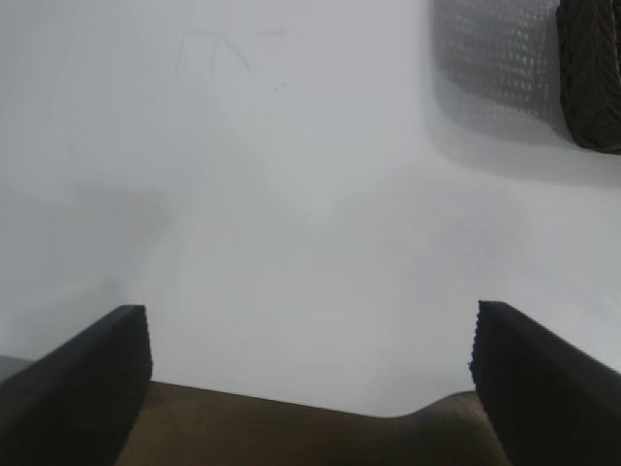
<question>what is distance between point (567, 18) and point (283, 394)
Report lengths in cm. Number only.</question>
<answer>32.7</answer>
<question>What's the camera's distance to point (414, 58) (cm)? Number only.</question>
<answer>37.6</answer>
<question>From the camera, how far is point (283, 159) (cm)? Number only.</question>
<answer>34.5</answer>
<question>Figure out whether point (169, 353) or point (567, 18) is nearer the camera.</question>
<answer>point (169, 353)</answer>
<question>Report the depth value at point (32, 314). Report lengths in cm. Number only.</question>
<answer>30.3</answer>
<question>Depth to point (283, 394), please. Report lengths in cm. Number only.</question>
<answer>29.9</answer>
